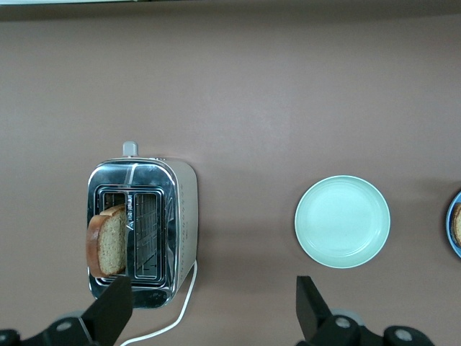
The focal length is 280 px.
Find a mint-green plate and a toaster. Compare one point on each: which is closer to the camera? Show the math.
Mint-green plate: at (342, 222), depth ≈ 60.2 cm
Toaster: at (176, 216), depth ≈ 45.0 cm
Depths: 45.0 < 60.2
Answer: toaster
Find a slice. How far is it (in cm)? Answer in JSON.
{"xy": [107, 241], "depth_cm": 42.9}
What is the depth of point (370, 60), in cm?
58.8
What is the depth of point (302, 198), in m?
0.59
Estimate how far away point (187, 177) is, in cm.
53.4
